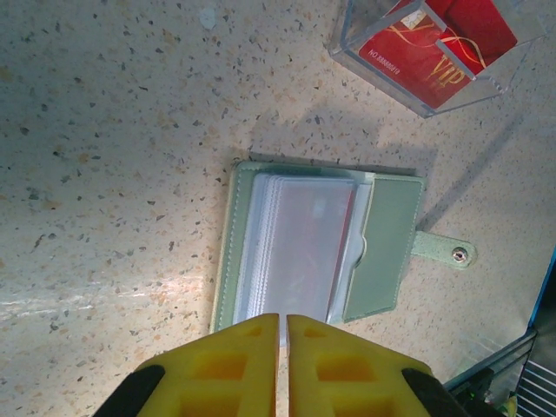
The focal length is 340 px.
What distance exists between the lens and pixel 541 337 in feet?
2.023

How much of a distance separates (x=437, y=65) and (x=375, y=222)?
99 mm

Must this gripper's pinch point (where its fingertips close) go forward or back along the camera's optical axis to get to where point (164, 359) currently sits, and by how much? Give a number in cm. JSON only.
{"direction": "back", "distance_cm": 2.7}

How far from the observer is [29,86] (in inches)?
4.14

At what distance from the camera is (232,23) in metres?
0.138

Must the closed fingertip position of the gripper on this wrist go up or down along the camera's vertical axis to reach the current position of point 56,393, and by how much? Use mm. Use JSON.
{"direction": "down", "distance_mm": 40}

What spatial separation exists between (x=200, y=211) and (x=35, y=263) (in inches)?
2.51

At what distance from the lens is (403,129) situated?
0.737ft

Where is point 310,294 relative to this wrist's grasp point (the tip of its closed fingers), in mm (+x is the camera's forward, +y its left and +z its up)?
(99, -17, -15)

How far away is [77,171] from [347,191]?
5.08 inches

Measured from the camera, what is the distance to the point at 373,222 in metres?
0.219

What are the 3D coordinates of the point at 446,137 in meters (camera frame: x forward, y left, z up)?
(0.260, -0.131, 0.054)

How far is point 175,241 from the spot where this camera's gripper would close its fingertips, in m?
0.075

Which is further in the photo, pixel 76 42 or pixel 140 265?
pixel 140 265

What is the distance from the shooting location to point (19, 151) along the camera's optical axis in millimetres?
108

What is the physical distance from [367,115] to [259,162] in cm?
8.4

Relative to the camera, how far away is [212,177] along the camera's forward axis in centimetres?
15.1

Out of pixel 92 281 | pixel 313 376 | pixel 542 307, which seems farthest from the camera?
pixel 542 307

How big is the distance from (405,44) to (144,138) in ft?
0.454

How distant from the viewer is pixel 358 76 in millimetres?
186

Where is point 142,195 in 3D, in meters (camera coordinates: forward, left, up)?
(0.135, 0.054, 0.005)

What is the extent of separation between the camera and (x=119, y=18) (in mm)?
115

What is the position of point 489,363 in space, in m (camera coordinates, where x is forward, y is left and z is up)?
(0.495, -0.313, -0.230)

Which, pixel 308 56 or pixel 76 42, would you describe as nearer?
pixel 76 42

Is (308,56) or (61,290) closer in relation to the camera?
(61,290)

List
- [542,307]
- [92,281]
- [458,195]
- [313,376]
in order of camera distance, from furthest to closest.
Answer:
[542,307] > [458,195] > [92,281] > [313,376]

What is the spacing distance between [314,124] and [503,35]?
113 mm
